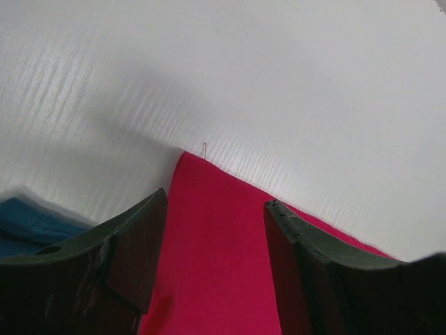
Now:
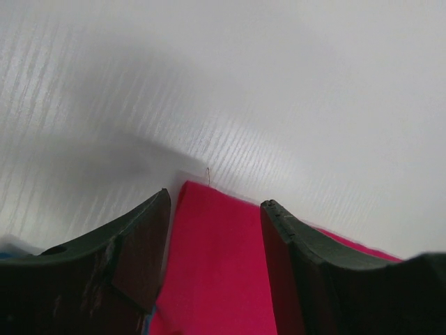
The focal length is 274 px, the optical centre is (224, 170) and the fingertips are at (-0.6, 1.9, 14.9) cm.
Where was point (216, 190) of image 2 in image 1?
[212, 164]
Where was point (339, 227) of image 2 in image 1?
[330, 217]
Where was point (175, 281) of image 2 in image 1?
[170, 247]
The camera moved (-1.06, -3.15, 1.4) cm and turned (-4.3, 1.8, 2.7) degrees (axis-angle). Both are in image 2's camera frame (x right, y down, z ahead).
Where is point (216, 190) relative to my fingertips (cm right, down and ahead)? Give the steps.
Match in image 1: (212, 164)
Lens distortion: small
Without the rotation = (212, 164) rotated by (4.3, -1.8, -2.7) degrees = (203, 144)
Shift in y = 144 - 190 = -46 px
Pixels from centre = 144 - 170 = -26 px
Depth = (focal length * move down - pixels from centre * move ahead) / shift = (274 * (-3.15) - (-26) * 1.4) / (-46) = (-863.1 - (-36.4)) / (-46) = -826.7 / (-46) = 18.0 cm
Right of the camera = (x - centre x) * depth / focal length = (216 - 224) * 18.0 / 274 = -0.5 cm
Down from the camera = (y - centre y) * depth / focal length = (190 - 170) * 18.0 / 274 = 1.3 cm
From the fingertips = (right, down, depth) - fingertips = (-0.5, 1.3, 18.0) - (-0.6, 1.9, 14.9) = (0.1, -0.6, 3.1) cm
Between the fingers? no
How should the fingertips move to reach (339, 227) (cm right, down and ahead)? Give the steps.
Match in image 1: (330, 217)
Lens distortion: small
Without the rotation = (330, 217) rotated by (4.3, -1.8, -2.7) degrees = (321, 191)
Shift in y = 191 - 227 = -36 px
Pixels from centre = 191 - 170 = 21 px
Depth = (focal length * move down - pixels from centre * move ahead) / shift = (274 * (-3.15) - 21 * 1.4) / (-36) = (-863.1 - 29.4) / (-36) = -892.5 / (-36) = 24.8 cm
Right of the camera = (x - centre x) * depth / focal length = (339 - 224) * 24.8 / 274 = 10.4 cm
Down from the camera = (y - centre y) * depth / focal length = (227 - 170) * 24.8 / 274 = 5.2 cm
From the fingertips = (right, down, depth) - fingertips = (10.4, 5.2, 24.8) - (-0.6, 1.9, 14.9) = (11.0, 3.3, 9.9) cm
Between the fingers? no
